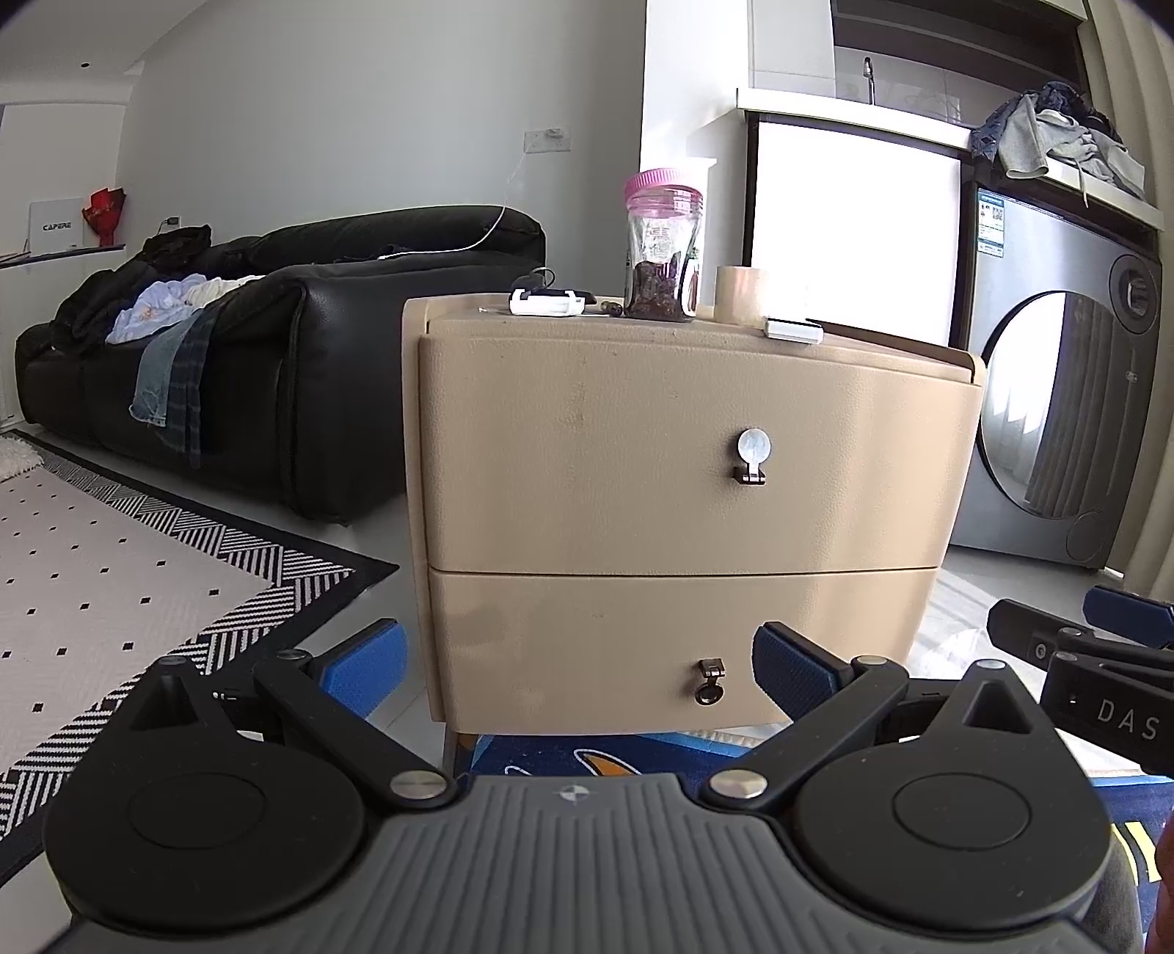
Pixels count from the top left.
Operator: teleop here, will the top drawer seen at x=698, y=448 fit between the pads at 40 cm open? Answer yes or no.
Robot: yes
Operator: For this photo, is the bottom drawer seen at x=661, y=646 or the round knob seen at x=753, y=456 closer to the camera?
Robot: round knob
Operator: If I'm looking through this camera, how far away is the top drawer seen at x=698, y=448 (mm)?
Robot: 334
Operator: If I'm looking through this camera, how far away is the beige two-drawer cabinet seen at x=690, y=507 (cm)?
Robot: 34.7
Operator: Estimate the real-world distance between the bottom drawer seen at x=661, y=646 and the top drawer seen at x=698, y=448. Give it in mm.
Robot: 150
